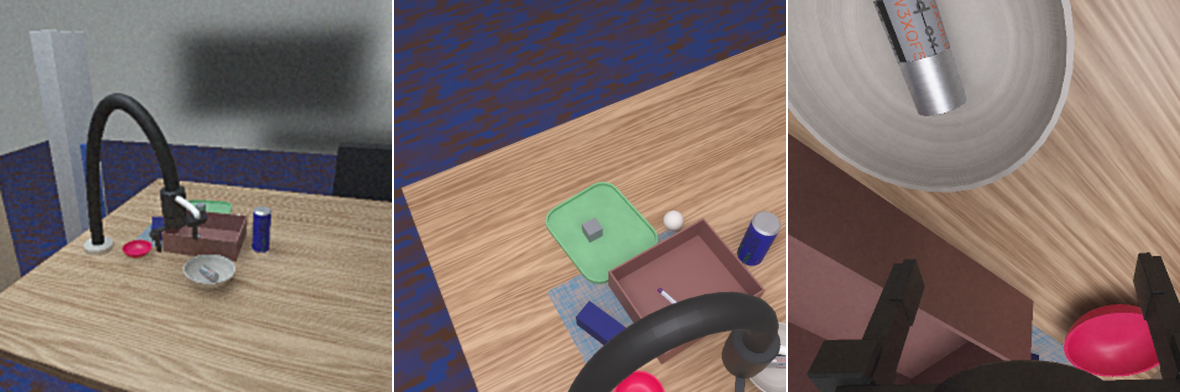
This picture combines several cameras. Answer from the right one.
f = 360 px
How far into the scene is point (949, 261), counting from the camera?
258 mm.

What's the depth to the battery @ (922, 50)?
171 mm.

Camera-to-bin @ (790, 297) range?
325 mm.

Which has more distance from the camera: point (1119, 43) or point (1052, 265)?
Point (1052, 265).

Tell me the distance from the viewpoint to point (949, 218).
258 mm.

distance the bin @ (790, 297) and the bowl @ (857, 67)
219 mm.

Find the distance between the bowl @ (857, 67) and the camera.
203 mm.

